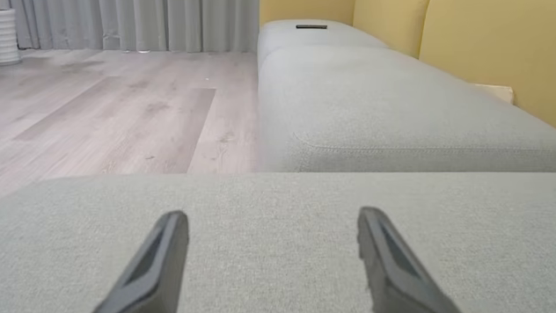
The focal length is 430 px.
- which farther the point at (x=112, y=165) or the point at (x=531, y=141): the point at (x=112, y=165)
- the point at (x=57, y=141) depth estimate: 1.65 meters
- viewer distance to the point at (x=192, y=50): 3.87 meters
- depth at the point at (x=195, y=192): 0.47 meters
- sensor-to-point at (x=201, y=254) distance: 0.35 meters
